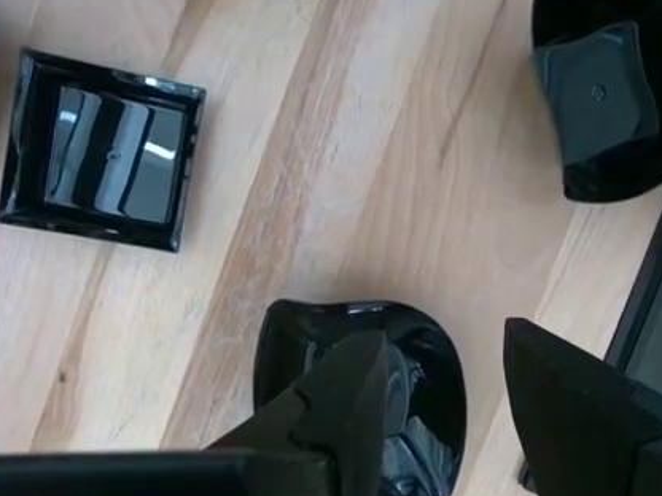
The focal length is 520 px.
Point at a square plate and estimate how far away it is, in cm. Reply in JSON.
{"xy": [107, 121], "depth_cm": 19.1}
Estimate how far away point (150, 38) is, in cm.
19.6
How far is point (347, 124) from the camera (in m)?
0.214
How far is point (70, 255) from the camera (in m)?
0.199
